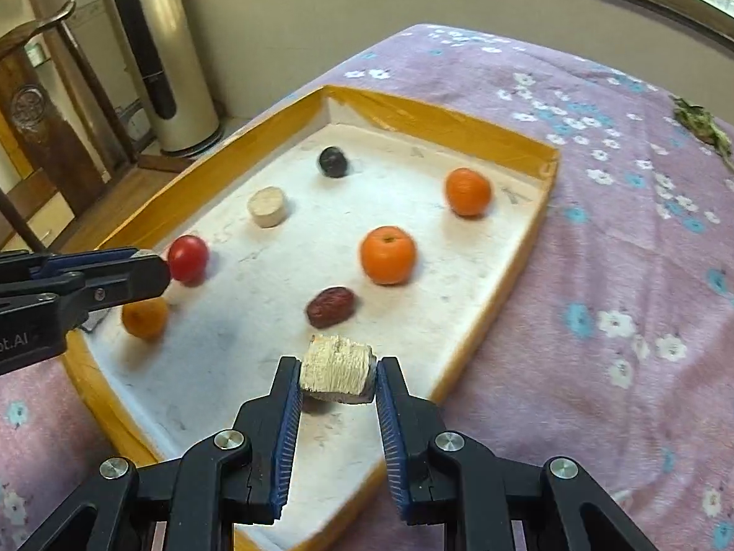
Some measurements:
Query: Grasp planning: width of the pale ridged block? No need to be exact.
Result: Approx. 22 millimeters
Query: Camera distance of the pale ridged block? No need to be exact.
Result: Approx. 111 millimeters
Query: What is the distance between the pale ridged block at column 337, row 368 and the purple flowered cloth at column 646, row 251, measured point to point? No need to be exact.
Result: Approx. 259 millimeters
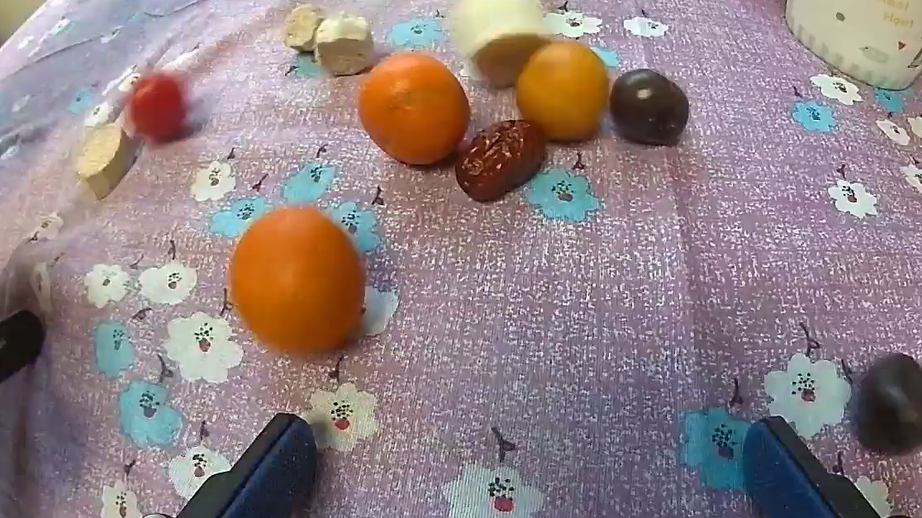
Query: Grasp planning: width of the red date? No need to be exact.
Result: Approx. 21 millimeters
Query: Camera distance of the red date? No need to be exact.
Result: Approx. 146 millimeters
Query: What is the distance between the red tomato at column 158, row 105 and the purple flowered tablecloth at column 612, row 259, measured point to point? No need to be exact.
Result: Approx. 176 millimeters
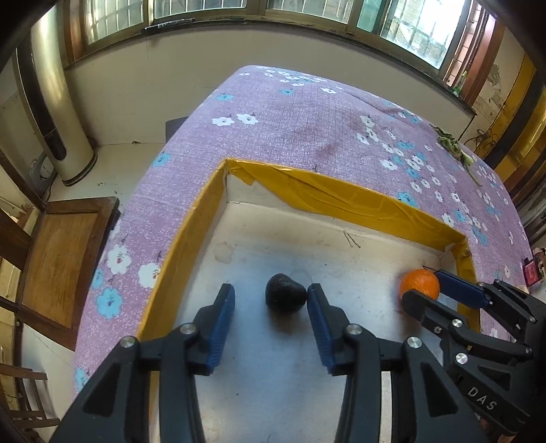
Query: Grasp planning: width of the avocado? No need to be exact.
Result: Approx. 25 millimeters
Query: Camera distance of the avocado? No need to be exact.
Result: Approx. 117 millimeters
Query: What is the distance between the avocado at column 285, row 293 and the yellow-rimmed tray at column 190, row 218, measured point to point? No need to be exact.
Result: Approx. 68 millimeters
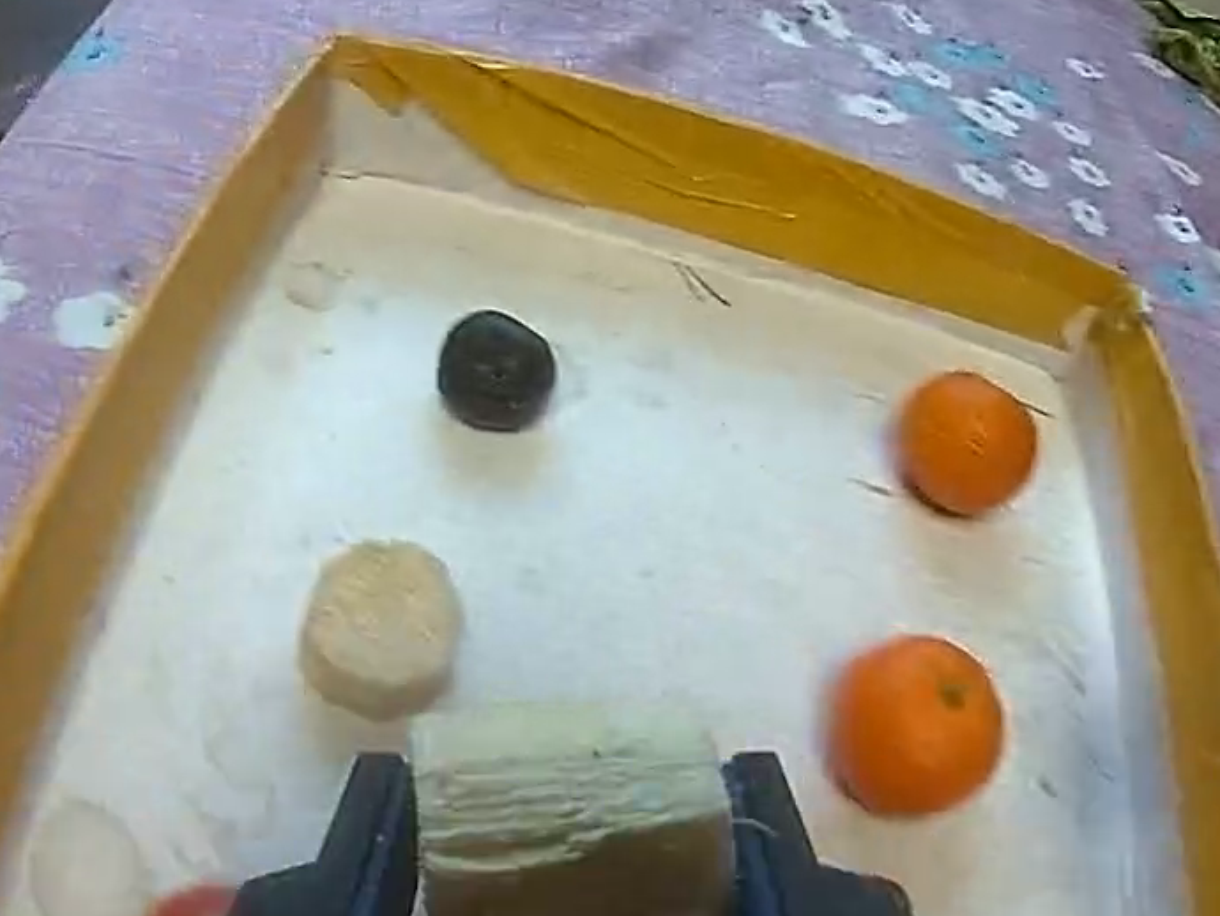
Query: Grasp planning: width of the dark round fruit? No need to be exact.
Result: Approx. 26 millimeters
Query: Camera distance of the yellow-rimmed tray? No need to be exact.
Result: Approx. 242 millimeters
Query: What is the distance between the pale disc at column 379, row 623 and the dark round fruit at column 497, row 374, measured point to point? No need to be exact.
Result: Approx. 65 millimeters
